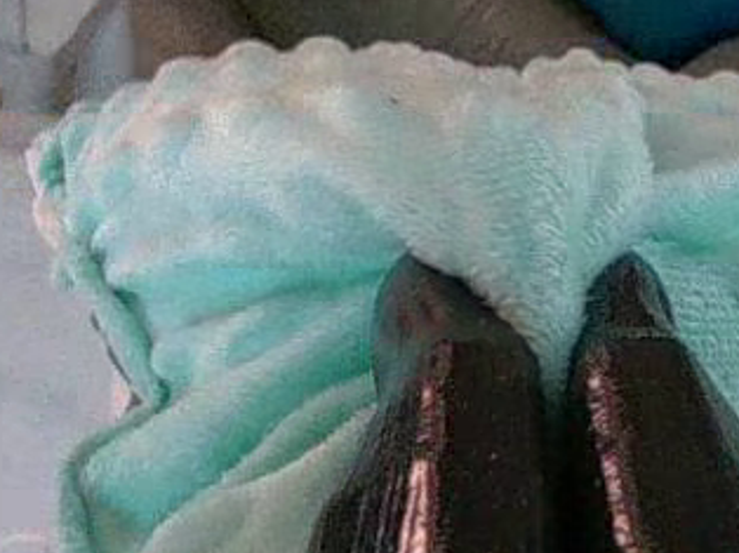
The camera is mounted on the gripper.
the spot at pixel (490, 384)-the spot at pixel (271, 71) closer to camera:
The spot at pixel (490, 384)
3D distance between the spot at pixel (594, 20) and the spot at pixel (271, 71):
82.1 cm
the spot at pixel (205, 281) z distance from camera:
13.5 cm
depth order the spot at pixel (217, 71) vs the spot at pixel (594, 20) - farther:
The spot at pixel (594, 20)
